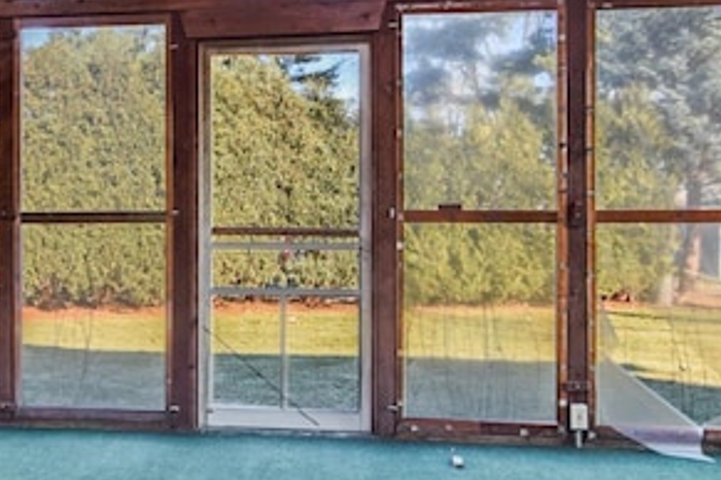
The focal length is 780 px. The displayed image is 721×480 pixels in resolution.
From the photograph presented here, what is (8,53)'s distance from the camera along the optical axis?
14.4 feet

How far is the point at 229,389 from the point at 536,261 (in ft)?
6.23

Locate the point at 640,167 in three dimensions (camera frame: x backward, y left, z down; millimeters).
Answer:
(-4671, -1474, -411)

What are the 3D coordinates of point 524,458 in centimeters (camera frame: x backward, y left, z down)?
(-437, -80, 113)

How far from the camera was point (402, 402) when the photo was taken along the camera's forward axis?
4.62 meters

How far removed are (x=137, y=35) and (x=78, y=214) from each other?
1.13 meters

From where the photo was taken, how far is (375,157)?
15.0ft

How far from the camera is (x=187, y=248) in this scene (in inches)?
177

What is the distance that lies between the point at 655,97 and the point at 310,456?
8.89 ft

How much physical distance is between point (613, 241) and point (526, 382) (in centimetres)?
91

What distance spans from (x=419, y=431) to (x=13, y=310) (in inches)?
97.6

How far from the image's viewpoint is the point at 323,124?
4.62m

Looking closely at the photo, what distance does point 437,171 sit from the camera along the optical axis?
4.61 meters

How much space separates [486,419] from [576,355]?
1.97 feet

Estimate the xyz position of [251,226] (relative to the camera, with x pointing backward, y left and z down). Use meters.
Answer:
(-4.62, 0.66, -0.08)

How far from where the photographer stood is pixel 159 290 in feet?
14.9

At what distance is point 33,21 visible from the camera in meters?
4.39

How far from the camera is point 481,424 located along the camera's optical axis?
4.65m
